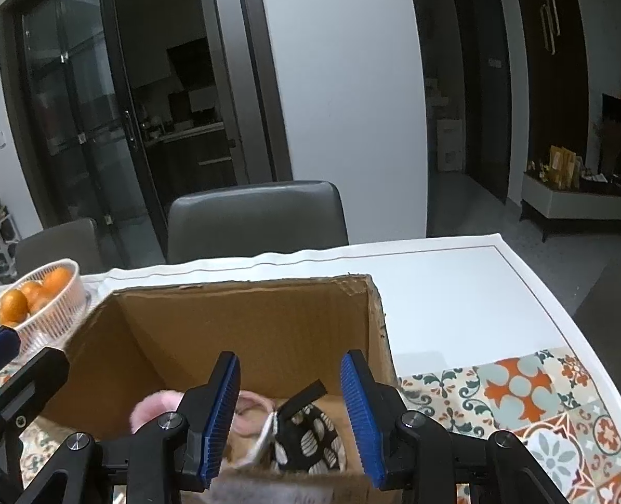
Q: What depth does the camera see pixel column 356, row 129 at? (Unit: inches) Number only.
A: 49.1
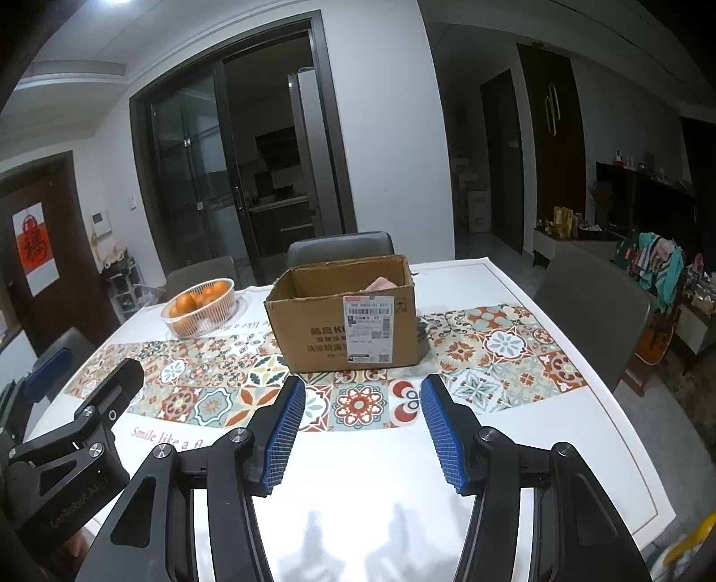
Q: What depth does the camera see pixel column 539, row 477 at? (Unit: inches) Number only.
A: 2.4
